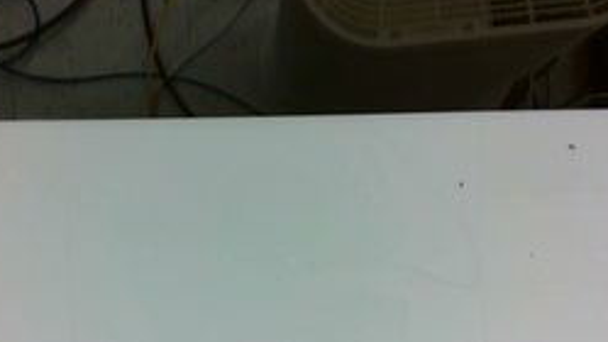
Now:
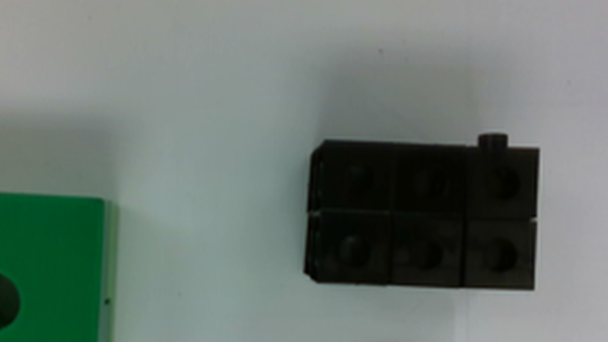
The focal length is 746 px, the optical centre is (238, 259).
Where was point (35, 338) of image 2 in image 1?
out of view
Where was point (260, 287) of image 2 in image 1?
out of view
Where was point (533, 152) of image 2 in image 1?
out of view
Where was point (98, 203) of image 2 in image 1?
out of view
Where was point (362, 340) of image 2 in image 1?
out of view
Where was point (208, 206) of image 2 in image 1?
out of view
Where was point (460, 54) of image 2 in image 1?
out of view
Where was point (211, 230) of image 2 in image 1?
out of view
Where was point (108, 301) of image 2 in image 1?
out of view
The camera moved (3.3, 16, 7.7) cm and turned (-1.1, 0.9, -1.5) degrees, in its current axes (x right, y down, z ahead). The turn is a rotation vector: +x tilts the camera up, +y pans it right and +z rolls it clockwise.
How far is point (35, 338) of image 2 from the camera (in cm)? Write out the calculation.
Match in image 1: out of view, so can't triangulate
Depth by eye ≈ 20.7 cm
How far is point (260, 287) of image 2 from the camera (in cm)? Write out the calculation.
Match in image 1: out of view, so can't triangulate
Depth by eye ≈ 23.7 cm
